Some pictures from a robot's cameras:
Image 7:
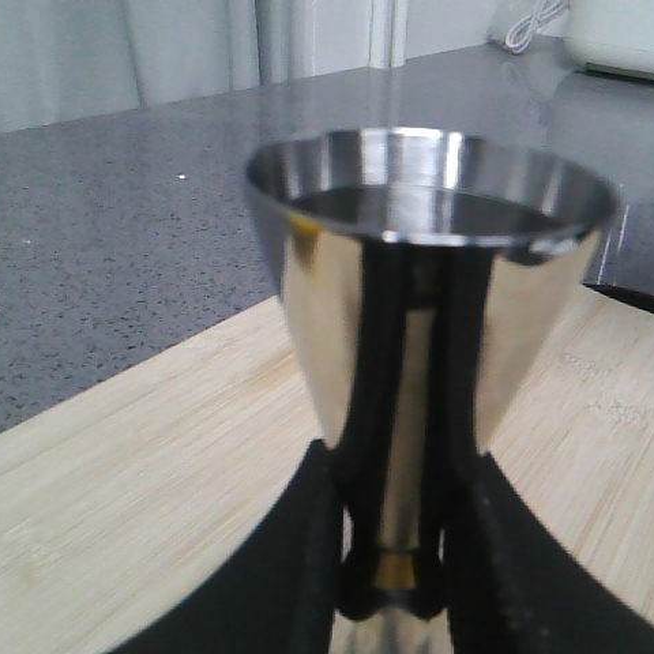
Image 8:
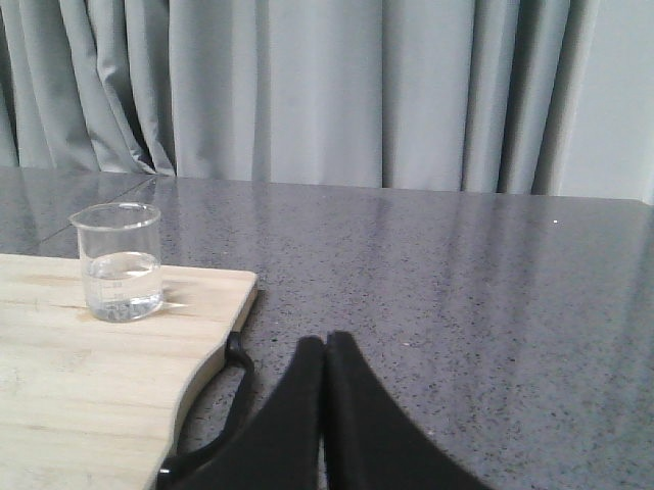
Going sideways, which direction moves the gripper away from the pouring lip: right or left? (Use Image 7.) left
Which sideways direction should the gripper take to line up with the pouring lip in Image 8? left
